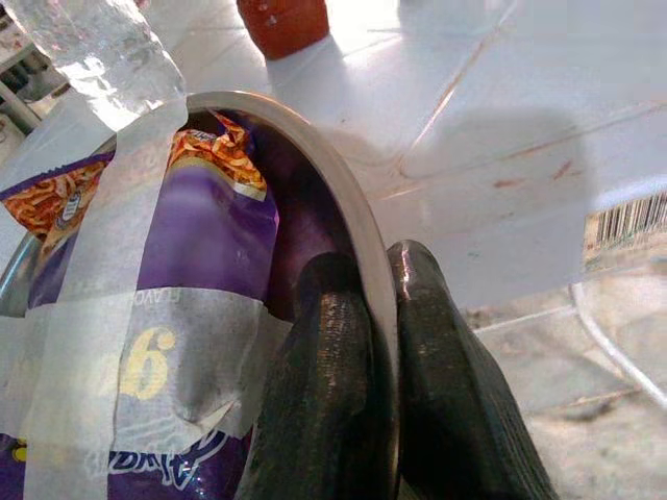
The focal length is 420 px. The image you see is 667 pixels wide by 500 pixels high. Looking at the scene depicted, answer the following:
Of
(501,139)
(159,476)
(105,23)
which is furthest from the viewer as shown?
(105,23)

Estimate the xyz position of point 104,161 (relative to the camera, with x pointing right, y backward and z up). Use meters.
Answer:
(-0.079, -0.144, 0.028)

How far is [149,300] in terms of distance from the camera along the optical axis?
0.098 meters

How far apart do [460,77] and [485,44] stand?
2.5cm

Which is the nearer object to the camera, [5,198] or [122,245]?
[122,245]

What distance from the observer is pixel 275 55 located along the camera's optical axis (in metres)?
0.272

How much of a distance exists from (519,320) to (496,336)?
2.20 inches

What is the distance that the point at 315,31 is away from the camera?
26.4 centimetres

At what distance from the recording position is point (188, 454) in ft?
0.277

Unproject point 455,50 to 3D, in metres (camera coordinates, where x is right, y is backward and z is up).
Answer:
(0.057, -0.198, 0.091)

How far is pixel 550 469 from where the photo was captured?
0.685 meters

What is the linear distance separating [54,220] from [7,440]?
6.6 centimetres

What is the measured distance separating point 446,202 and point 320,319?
0.087m

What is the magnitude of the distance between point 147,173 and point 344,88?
5.12 inches

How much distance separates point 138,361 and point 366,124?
139mm

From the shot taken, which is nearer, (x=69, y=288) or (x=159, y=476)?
(x=159, y=476)

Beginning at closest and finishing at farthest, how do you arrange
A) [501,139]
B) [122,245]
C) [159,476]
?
[159,476]
[122,245]
[501,139]

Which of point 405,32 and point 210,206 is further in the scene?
point 405,32

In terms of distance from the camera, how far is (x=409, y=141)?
0.169m

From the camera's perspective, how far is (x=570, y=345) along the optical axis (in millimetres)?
768

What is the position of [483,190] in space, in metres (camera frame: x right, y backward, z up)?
(0.048, -0.137, 0.017)

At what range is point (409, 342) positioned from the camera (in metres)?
0.065

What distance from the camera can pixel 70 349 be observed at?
4.07 inches
